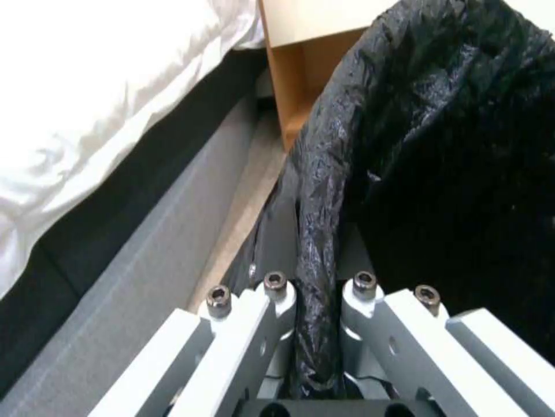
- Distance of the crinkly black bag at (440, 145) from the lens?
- 16.4cm
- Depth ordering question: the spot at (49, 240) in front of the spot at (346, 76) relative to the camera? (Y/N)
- N
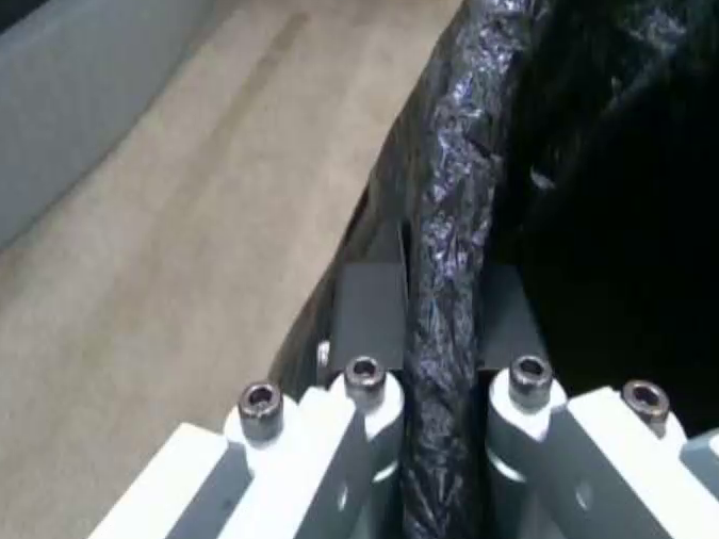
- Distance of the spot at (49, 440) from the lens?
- 53.5cm
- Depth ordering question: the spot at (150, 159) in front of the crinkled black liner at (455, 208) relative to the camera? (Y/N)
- N
